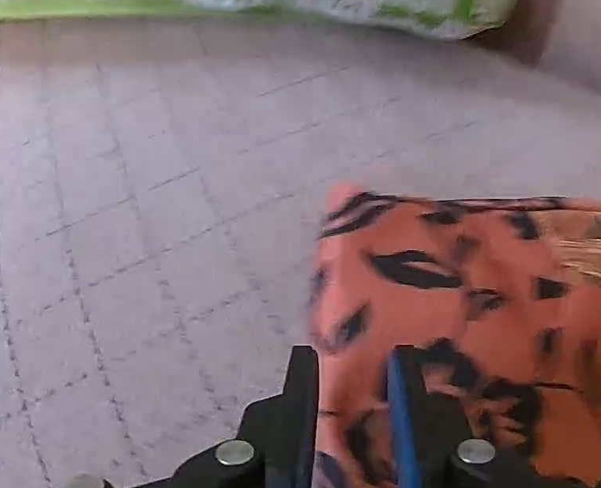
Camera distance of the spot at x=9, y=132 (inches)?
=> 10.4in
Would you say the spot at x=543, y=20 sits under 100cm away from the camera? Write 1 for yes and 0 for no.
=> 1
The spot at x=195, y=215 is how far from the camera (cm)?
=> 23.0cm
